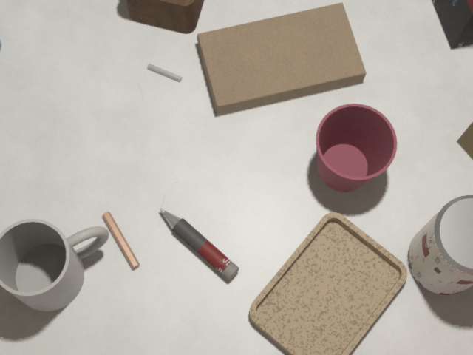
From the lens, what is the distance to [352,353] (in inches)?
31.12

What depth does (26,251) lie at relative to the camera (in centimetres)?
80.3

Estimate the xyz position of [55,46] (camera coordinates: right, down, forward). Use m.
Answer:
(-0.199, -0.143, 0.884)

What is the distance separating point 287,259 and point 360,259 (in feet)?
0.244

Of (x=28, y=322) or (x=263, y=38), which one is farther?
(x=263, y=38)

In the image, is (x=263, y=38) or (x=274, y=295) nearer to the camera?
(x=274, y=295)

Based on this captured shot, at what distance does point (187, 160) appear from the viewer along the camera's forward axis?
847 mm

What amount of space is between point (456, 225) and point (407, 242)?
11.2cm

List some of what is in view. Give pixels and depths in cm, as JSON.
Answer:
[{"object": "cup", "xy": [354, 146], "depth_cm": 85.4}, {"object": "tray", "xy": [328, 291], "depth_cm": 80.6}]

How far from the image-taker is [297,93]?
0.862 m

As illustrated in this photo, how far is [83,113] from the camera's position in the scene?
0.860m

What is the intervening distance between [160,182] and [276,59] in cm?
18.1

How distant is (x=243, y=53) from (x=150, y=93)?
0.359 ft

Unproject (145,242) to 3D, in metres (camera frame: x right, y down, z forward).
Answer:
(-0.092, 0.067, 0.819)

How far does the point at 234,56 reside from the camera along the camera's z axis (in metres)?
0.859

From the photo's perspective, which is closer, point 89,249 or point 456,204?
point 456,204

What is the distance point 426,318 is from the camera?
0.803 meters

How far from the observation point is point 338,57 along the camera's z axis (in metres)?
0.863
